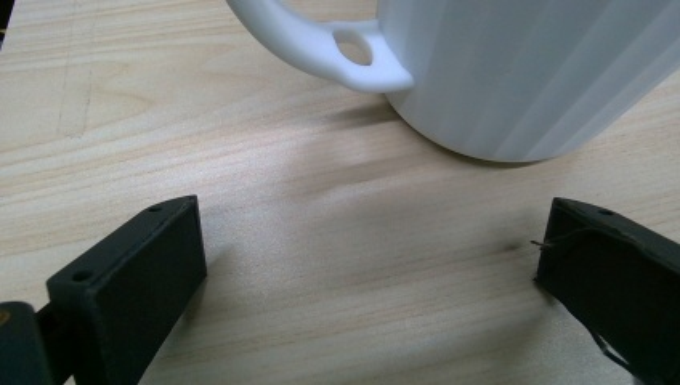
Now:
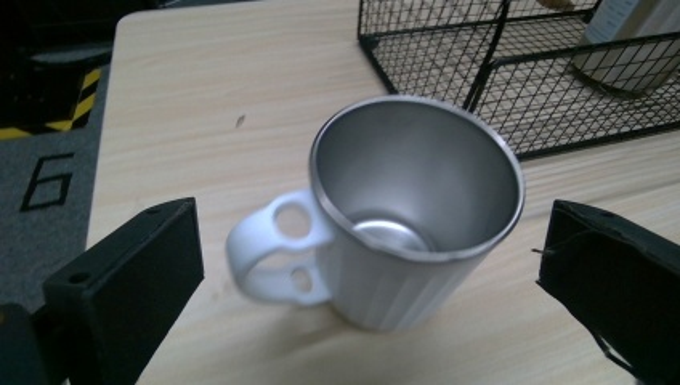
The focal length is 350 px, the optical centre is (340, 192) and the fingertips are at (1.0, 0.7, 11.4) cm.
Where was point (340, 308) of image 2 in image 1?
[420, 125]
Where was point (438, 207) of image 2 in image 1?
out of view
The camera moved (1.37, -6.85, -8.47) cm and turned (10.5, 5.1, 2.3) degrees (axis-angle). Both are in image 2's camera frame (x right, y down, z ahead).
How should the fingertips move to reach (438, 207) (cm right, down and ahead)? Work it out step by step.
In image 1: out of view, so can't triangulate
Depth ≈ 19.8 cm
Right of the camera = (x - centre x) * depth / focal length = (438 - 340) * 19.8 / 350 = 5.5 cm
Down from the camera = (y - centre y) * depth / focal length = (207 - 192) * 19.8 / 350 = 0.8 cm
Offset = (right, down, depth) - fingertips = (5.5, 0.8, 19.8) - (1.0, 0.7, 11.4) = (4.5, 0.1, 8.4) cm
Between the fingers? no
